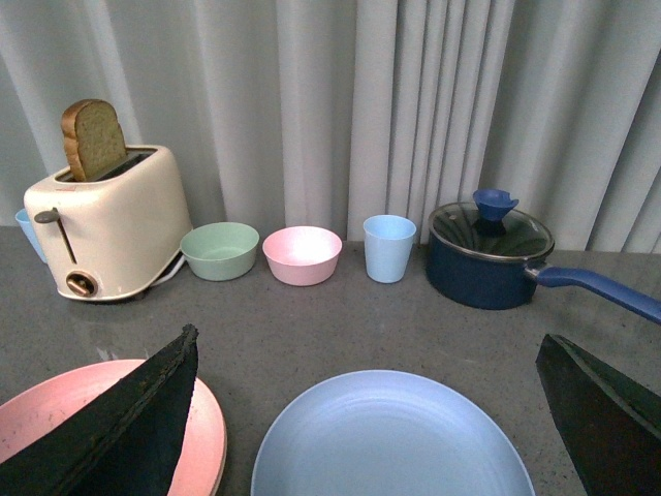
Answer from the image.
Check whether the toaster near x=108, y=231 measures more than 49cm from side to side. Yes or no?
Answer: no
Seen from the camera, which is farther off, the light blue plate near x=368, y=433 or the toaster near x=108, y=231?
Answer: Of the light blue plate near x=368, y=433 and the toaster near x=108, y=231, the more remote from the camera is the toaster.
